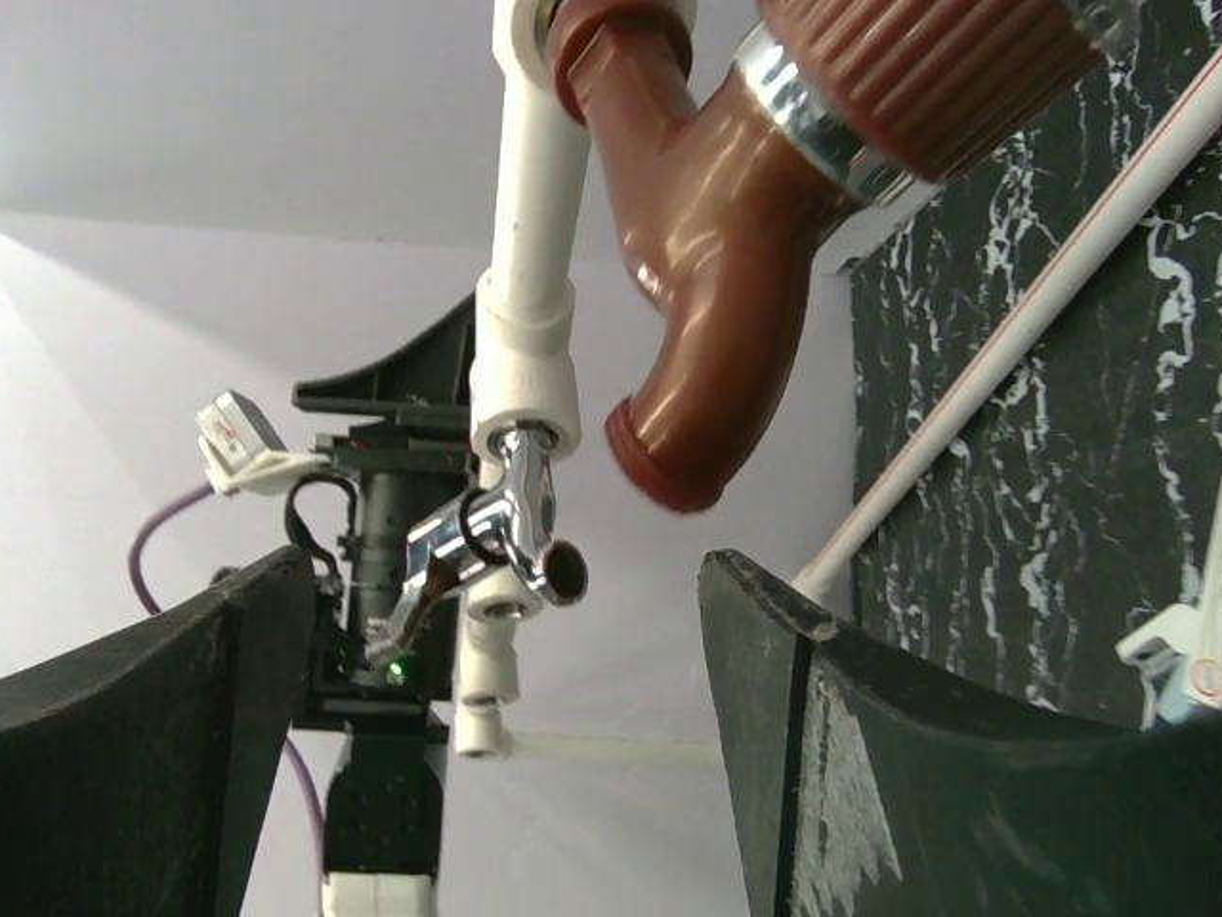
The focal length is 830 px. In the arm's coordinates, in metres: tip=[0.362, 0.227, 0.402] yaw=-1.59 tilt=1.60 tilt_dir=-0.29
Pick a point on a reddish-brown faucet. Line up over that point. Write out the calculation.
Reddish-brown faucet: pixel (875, 94)
Spot straight below the gripper: right of the picture
Error right in the picture ≈ 0.085 m (measured parallel to the ground, though from here the point appears left of the landing spot)
Error up in the picture ≈ -0.015 m
Picture right, in the arm's axes = (cos(yaw), sin(yaw)) = (cos(-1.59), sin(-1.59)) = (-0.019, -1.000)
Picture up, in the arm's axes = (-sin(yaw), cos(yaw)) = (1.000, -0.019)
Move = error right × picture right + error up × picture up = 0.085 × (-0.019, -1.000) + (-0.015) × (1.000, -0.019) = (-0.017, -0.085) m
Goal = tip + move = (0.362, 0.227) + (-0.017, -0.085) = (0.345, 0.142) m
Distance to move = √((-0.017)² + (-0.085)²) = 0.087 m
Lined up already (within 0.02 m)? 0.087 ≥ 0.02, so no
